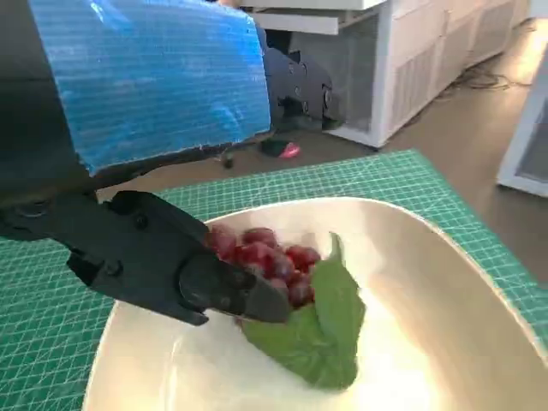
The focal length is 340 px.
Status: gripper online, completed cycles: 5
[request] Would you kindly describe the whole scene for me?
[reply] A black gripper with blue tape on it reaches over a pale bowl containing a cluster of round red fruit and some green leaves. The bowl rests on a green mat marked with a grid of light lines. Behind it are a greyish-brown floor and some white cabinet-like furniture.
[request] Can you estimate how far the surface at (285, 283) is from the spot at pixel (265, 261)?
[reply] 2.0cm
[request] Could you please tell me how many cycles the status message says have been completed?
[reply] The status message says that 5 cycles have been completed.
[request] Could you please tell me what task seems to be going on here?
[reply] Handling food in a bowl
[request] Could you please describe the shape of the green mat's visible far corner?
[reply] The mat's far corner is a pointed angle formed by two straight edges.
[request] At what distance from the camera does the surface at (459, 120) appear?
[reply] 193.7cm
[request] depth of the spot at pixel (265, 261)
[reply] 21.7cm
